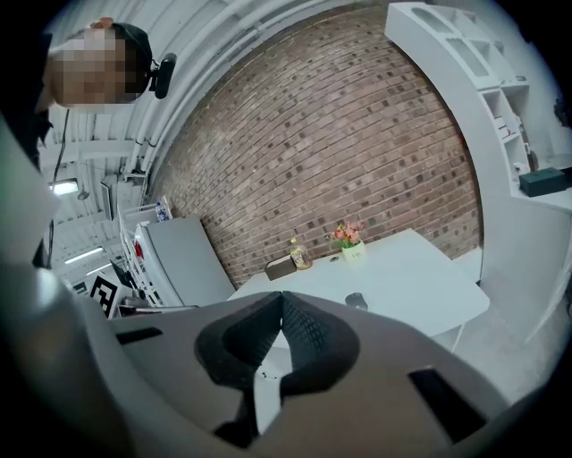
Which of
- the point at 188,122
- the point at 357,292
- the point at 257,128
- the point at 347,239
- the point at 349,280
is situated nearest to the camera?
the point at 357,292

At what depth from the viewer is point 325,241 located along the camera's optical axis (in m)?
0.862

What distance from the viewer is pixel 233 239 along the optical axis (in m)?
1.165

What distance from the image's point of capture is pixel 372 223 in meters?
0.725

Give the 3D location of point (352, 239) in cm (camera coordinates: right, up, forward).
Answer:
(29.9, -5.6, 56.9)

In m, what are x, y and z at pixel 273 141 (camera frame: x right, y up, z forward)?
(-0.080, 0.568, 0.812)

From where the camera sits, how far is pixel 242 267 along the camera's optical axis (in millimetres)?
1217

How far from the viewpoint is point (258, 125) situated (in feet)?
2.675

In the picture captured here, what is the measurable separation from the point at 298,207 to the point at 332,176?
28.8cm

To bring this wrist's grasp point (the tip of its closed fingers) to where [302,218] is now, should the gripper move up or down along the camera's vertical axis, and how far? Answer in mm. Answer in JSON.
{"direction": "up", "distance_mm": 107}

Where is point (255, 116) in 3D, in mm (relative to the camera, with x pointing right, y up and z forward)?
(-222, 797, 804)

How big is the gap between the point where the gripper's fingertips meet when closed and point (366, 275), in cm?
53.2

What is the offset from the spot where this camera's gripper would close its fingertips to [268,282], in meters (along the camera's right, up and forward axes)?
(-0.111, -0.324, 0.770)

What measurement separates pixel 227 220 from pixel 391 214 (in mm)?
1227

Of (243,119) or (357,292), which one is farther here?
(243,119)

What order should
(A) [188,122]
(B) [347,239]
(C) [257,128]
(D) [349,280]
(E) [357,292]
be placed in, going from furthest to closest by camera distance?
(A) [188,122], (C) [257,128], (B) [347,239], (D) [349,280], (E) [357,292]

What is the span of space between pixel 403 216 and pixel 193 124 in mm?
1956

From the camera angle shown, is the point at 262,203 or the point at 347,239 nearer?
the point at 347,239

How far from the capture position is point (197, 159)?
1.104m

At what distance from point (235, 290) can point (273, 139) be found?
137.3cm

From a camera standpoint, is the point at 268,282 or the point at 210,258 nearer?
the point at 268,282

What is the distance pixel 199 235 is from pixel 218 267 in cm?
35.4

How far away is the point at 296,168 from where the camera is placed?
2.657ft

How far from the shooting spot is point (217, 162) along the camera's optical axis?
102.1cm

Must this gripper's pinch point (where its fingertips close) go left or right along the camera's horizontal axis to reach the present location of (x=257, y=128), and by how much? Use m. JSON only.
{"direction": "left", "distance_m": 0.192}

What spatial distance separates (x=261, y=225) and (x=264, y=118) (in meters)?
0.782

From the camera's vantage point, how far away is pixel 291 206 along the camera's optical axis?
2.907ft
